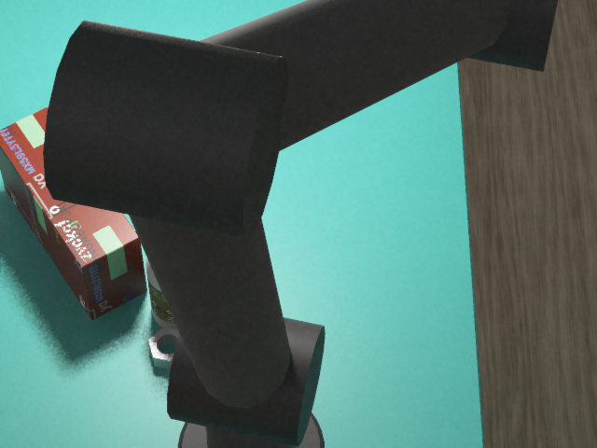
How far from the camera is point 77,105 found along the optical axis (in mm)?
861

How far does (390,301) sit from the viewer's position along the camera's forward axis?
1.603m

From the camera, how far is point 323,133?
1.709m

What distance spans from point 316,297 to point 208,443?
0.697 feet

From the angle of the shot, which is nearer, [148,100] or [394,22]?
[148,100]

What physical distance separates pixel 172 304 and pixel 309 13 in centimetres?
22.6

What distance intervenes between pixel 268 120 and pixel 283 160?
806mm

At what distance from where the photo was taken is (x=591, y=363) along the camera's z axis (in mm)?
2630

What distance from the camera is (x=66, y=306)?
160.0cm

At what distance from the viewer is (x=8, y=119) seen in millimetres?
1718

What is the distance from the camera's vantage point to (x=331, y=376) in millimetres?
1560

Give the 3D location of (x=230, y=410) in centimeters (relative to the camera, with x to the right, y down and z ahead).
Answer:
(-5.2, 14.4, 133.0)

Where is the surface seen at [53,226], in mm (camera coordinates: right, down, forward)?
(-218, 2, 1537)

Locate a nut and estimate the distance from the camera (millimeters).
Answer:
(159, 343), 1567 millimeters

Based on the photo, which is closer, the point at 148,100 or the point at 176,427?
the point at 148,100

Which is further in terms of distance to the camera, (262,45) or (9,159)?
(9,159)

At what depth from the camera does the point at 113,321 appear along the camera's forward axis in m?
1.591

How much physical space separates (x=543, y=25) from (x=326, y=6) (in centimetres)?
21.4
